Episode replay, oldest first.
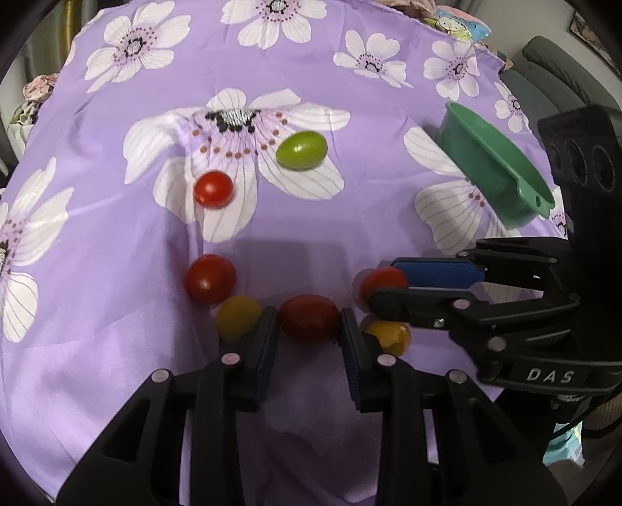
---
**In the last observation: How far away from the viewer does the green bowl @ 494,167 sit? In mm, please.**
Somewhere near 182 millimetres.

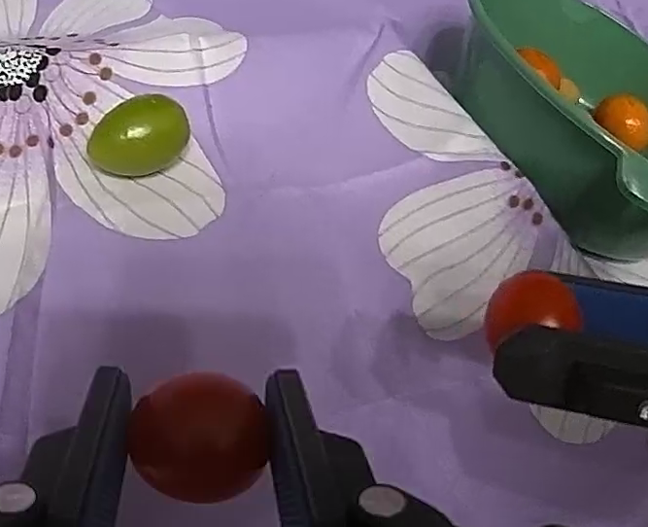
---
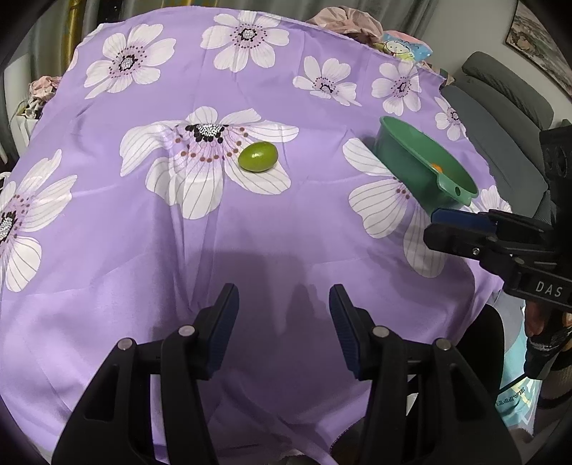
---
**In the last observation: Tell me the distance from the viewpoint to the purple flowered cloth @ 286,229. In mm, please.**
The camera is 200 millimetres from the purple flowered cloth @ 286,229.

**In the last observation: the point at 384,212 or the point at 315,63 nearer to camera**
The point at 384,212 is closer to the camera.

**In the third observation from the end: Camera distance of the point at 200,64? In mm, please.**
304 millimetres.

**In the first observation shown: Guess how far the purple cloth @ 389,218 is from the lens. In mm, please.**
Roughly 197 millimetres from the viewpoint.

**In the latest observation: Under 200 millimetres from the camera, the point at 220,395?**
Yep

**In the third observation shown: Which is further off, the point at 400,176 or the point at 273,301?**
It would be the point at 400,176.

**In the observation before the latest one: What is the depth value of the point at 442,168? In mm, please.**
Roughly 289 millimetres.

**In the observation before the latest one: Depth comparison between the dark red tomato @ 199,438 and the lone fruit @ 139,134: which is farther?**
The lone fruit sits farther back.

